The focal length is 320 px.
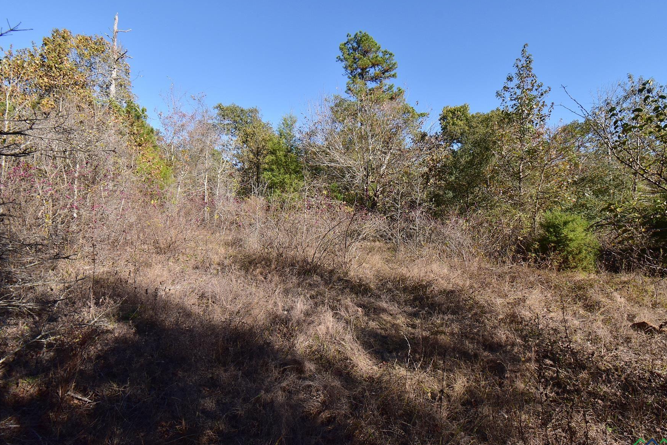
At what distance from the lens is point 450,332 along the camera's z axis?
4080 mm

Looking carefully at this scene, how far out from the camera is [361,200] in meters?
11.3

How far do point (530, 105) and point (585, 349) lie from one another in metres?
6.65

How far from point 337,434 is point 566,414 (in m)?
1.89

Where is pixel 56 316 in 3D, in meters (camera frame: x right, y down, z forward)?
(-2.97, 1.01, 3.32)

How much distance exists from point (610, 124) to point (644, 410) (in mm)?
2930

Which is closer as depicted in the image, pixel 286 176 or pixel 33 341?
pixel 33 341

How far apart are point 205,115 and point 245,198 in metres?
5.70

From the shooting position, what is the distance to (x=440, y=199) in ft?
34.5

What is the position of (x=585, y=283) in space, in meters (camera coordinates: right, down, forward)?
(4.18, 1.01, 5.30)

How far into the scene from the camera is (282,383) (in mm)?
3032

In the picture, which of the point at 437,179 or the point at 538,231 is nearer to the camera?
the point at 538,231

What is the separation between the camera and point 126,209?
21.9 feet

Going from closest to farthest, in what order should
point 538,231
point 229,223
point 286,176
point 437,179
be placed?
point 538,231, point 229,223, point 437,179, point 286,176

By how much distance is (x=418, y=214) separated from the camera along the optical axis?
7735 millimetres

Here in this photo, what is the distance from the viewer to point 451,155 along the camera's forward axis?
1081 cm

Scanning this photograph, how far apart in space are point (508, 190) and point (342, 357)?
23.9ft

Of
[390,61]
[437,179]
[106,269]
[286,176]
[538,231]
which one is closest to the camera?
[106,269]

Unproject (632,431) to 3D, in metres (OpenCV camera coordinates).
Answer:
(2.32, 1.63, 2.47)

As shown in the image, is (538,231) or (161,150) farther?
(161,150)

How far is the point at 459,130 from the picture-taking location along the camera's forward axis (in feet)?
45.7

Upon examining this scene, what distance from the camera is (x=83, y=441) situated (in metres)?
2.34

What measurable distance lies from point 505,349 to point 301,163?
11.6 m
